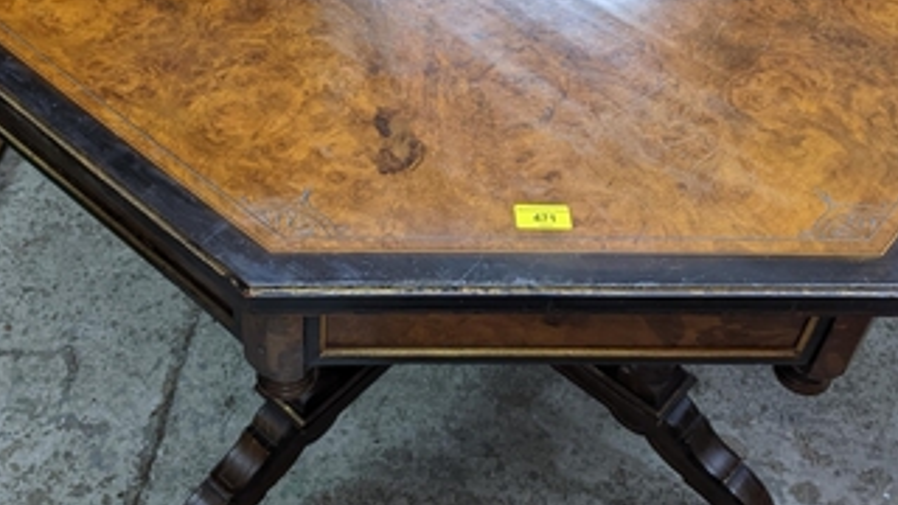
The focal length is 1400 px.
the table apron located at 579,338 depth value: 1.21 m.
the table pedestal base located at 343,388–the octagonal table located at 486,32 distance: 0.45 m.
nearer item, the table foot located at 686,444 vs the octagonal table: The octagonal table.
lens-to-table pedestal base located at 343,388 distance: 1.50 m.
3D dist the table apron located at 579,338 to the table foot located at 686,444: 0.37 m.
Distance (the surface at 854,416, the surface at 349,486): 0.63 m.
